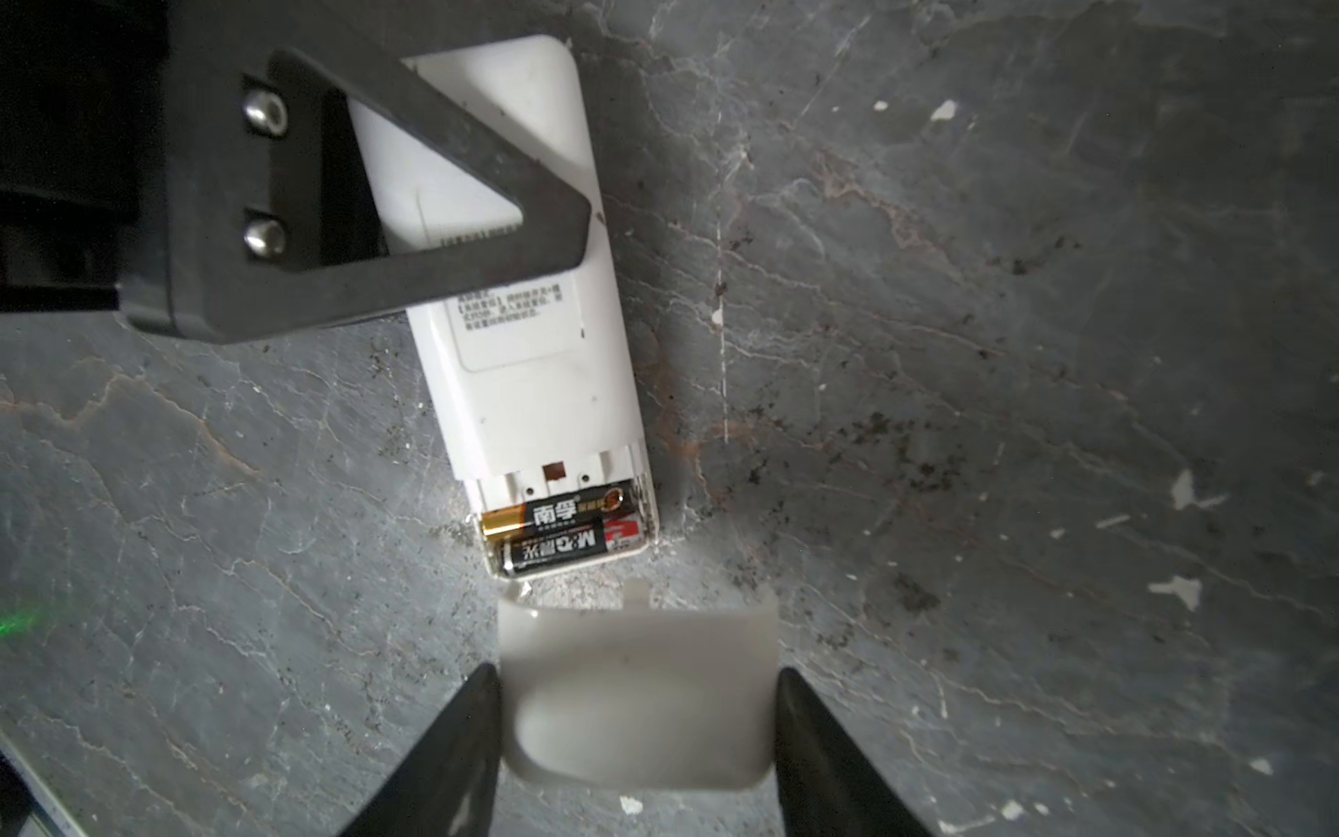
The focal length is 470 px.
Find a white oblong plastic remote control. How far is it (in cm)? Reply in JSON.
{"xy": [535, 377], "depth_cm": 12.1}
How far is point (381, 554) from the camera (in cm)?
17.2
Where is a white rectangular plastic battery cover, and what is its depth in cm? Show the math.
Position in the image: (637, 710)
Edge pixels: (502, 691), (775, 687)
Apparent span = √((775 − 502)² + (691 − 687)²) = 273 px
True span ≈ 4.9 cm
Distance = focal length × true span / apparent span = 470 × 4.9 / 273 = 8.4 cm
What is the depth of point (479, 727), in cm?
7.6
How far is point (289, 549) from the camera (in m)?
0.18
